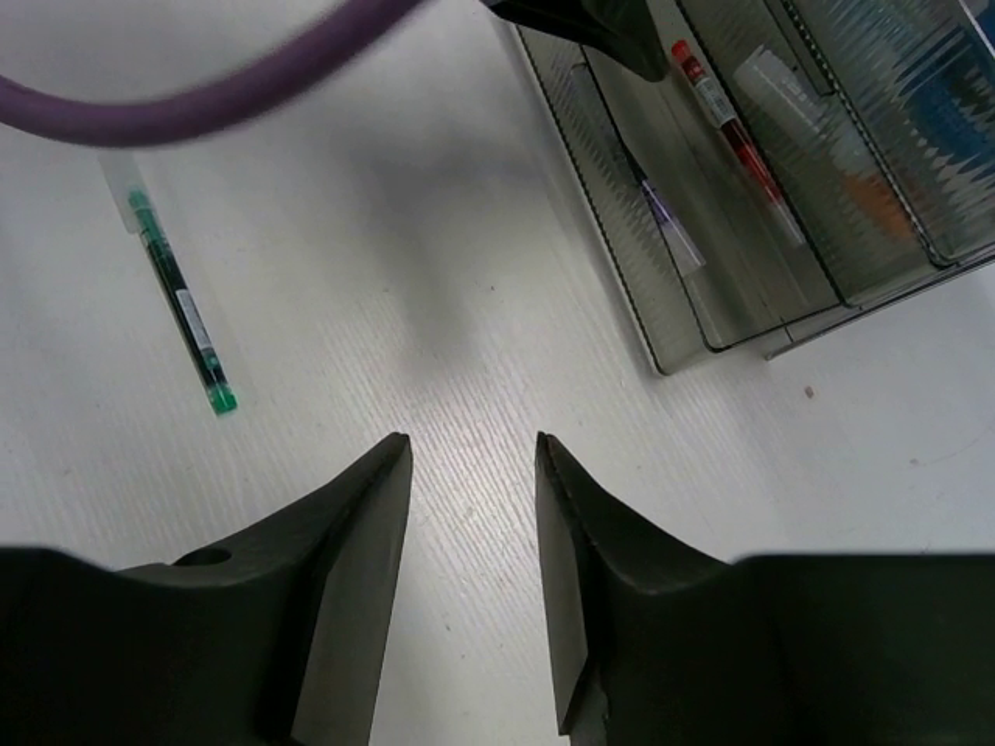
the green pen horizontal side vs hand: Left
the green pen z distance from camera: 289 millimetres
